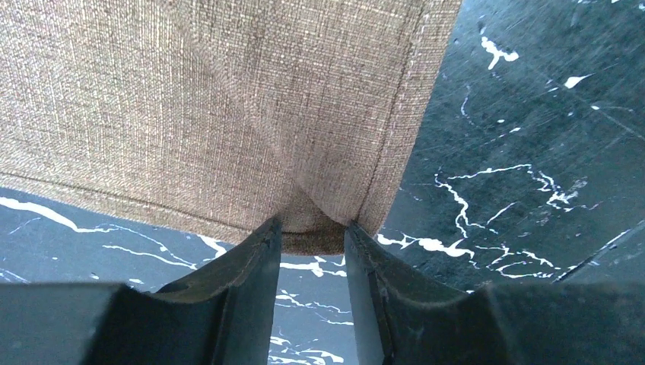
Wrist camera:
### What depth would a depth sensor at the camera report for pixel column 362, row 158?
13.7 centimetres.

### What depth would a depth sensor at the camera report for pixel column 100, row 99?
12.3 centimetres.

### What depth would a depth sensor at the camera report for pixel column 554, row 232?
17.5 centimetres.

### What depth would a depth sensor at the camera report for pixel column 628, row 253?
18.9 centimetres.

### What depth would a depth sensor at the camera report for pixel column 111, row 83?
12.0 centimetres.

### What depth would a depth sensor at the camera report for pixel column 398, row 52?
11.2 centimetres.

### How far into the scene is pixel column 147, row 282, counting from the camera?
19.8 centimetres.

